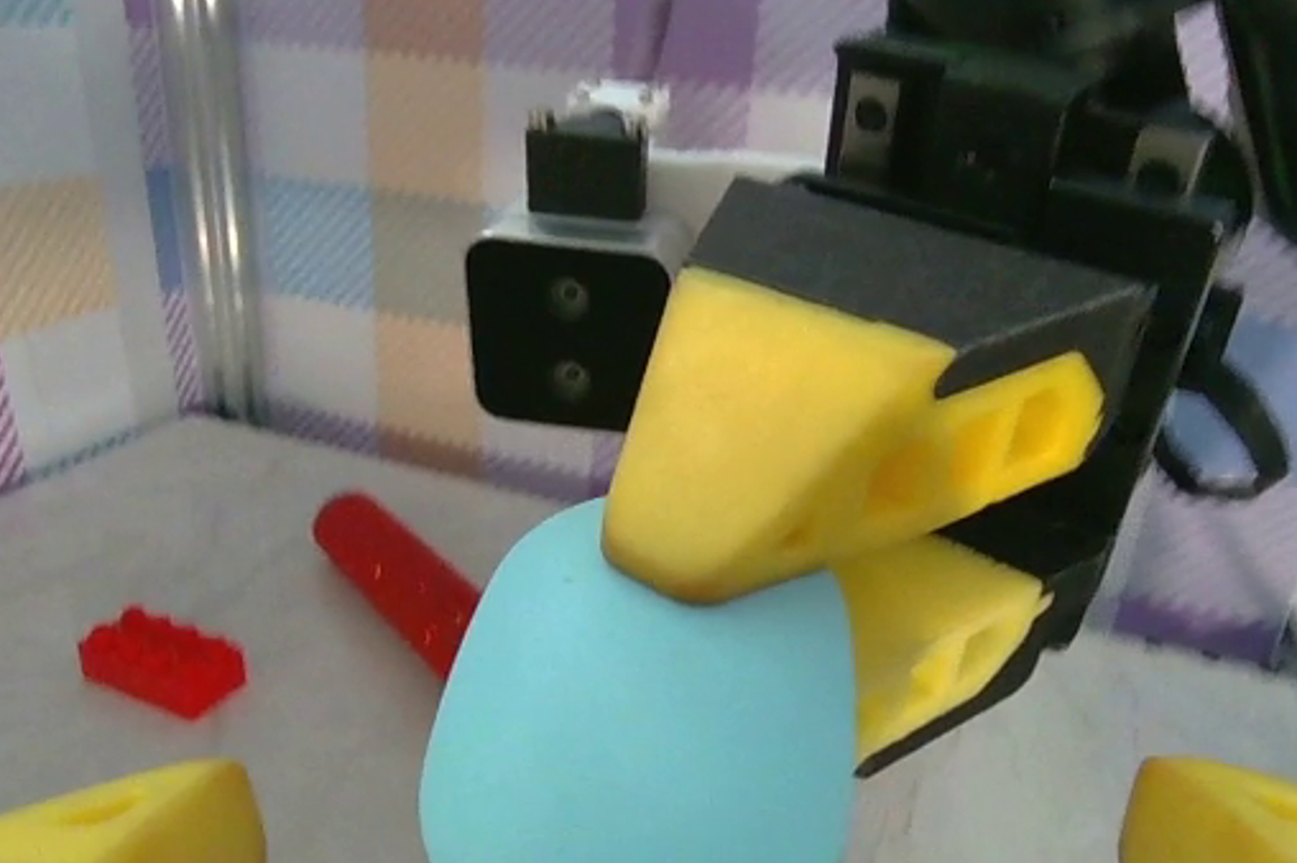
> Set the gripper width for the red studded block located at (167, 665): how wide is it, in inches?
1.4 in.
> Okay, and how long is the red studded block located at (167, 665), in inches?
2.6 in.
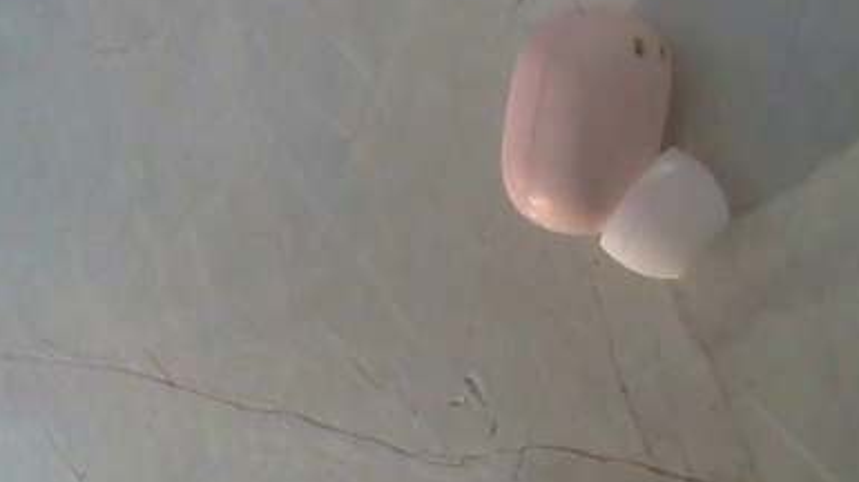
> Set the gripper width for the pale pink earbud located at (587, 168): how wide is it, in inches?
0.6 in.
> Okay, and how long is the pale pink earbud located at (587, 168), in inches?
1.0 in.
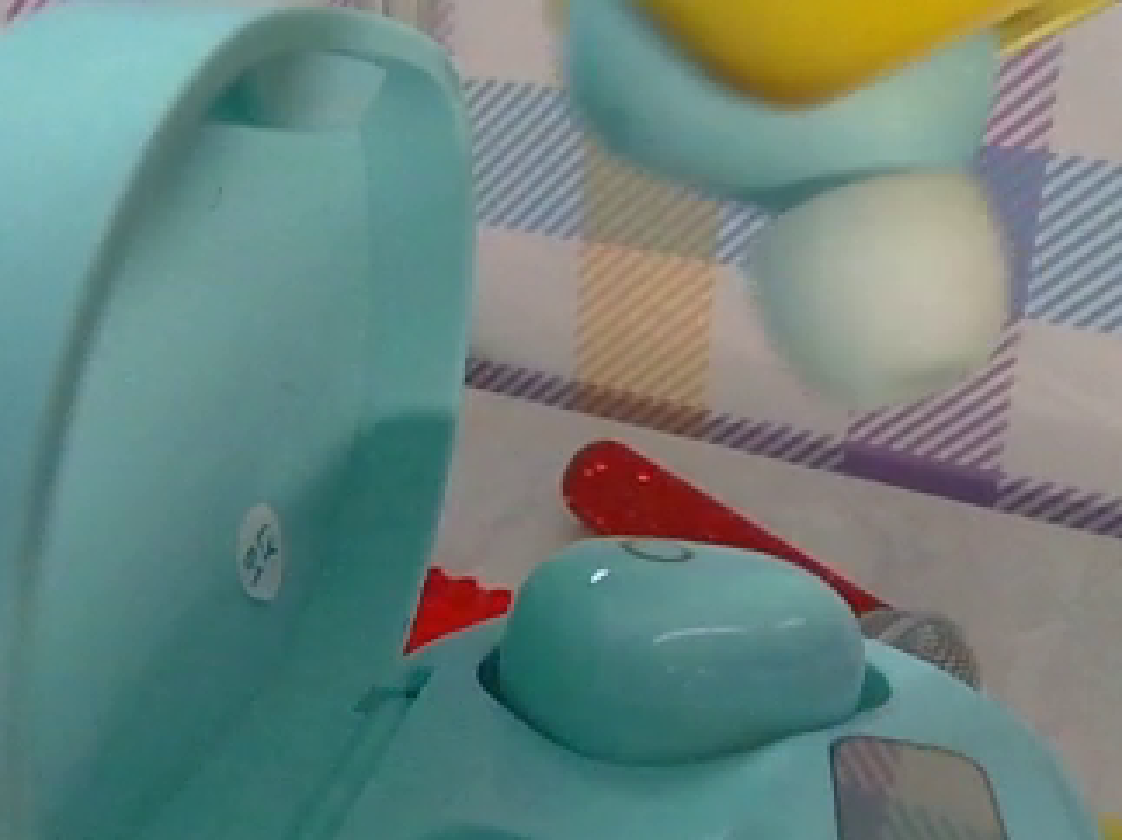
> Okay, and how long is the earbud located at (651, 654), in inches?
0.9 in.
